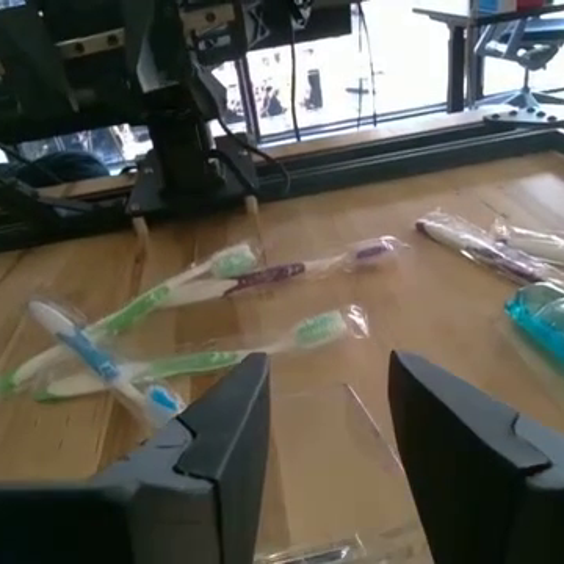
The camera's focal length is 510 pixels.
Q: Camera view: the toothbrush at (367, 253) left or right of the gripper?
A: right
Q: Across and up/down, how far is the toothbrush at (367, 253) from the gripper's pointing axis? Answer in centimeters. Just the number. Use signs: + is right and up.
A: 4.8, -5.7
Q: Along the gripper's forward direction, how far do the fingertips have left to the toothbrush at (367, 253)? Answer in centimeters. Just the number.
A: 26.7
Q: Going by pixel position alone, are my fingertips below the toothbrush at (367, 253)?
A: yes
